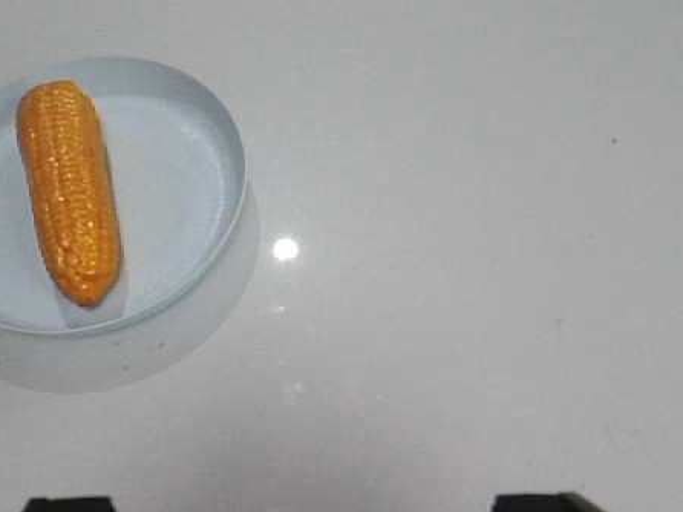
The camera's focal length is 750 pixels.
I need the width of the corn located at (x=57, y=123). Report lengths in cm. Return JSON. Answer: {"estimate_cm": 4.3}
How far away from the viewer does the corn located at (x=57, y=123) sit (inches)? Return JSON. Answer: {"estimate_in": 15.7}
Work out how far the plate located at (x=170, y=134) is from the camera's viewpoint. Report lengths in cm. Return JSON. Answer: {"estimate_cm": 44.7}
